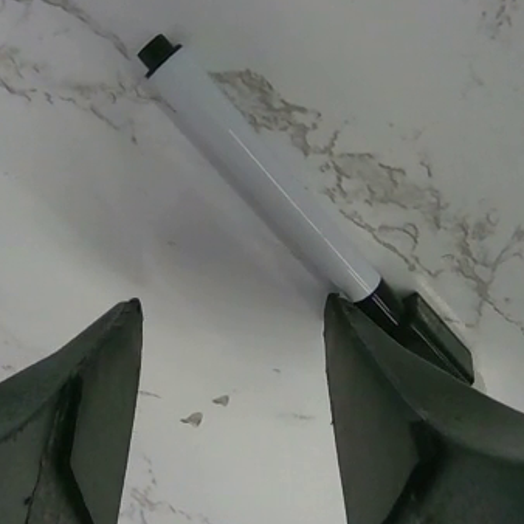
[request] What is the distance that the fingertips are from the black cap at (158, 48) in millimetres?
[reply] 64 millimetres
[request] How far are the tips of the gripper jaws from the blue-and-white pen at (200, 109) in millimetres?
[reply] 50 millimetres
